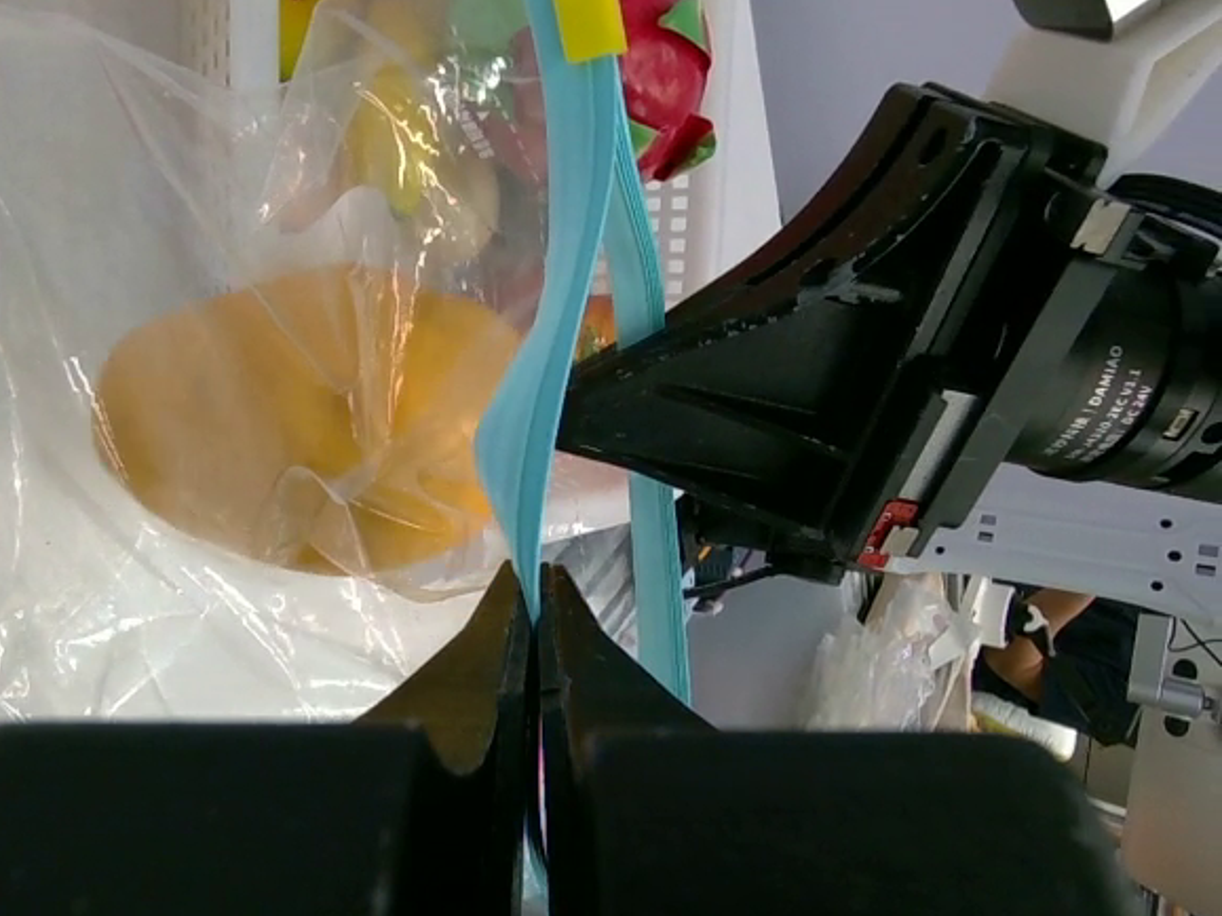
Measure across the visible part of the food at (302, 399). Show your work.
Physical size ≈ 10.8 cm
Edges: (274, 561), (325, 268)
Apparent size = √((325 - 274)² + (561 - 268)²) = 297 px
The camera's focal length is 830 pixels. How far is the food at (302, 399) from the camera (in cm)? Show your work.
Depth = focal length × physical size / apparent size = 830 × 10.8 / 297 = 30.2 cm
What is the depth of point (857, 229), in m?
0.178
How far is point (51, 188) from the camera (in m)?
0.265
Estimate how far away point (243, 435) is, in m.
0.289
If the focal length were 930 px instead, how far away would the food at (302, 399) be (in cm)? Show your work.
Depth = focal length × physical size / apparent size = 930 × 10.8 / 297 = 33.8 cm
